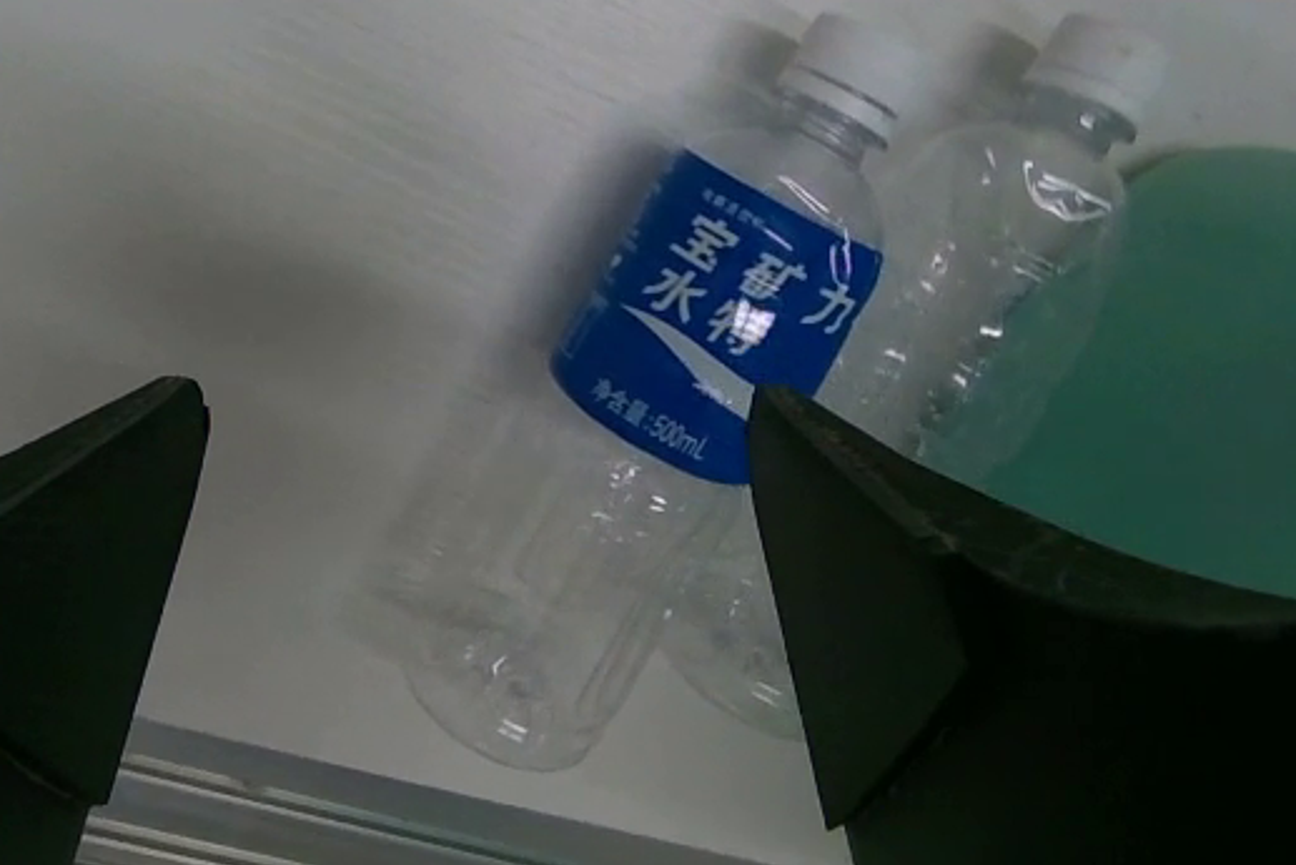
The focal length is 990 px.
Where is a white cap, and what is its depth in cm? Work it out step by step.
Pixel: (1094, 58)
Edge pixels: (1086, 97), (1115, 25)
Apparent span = sqrt((1115 - 1086)^2 + (97 - 25)^2) = 78 px
Physical span ≈ 1.8 cm
Distance from the camera = focal length * physical span / apparent span = 990 * 1.8 / 78 = 22.8 cm
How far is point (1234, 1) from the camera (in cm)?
28.7
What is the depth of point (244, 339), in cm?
27.0
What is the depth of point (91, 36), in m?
0.24
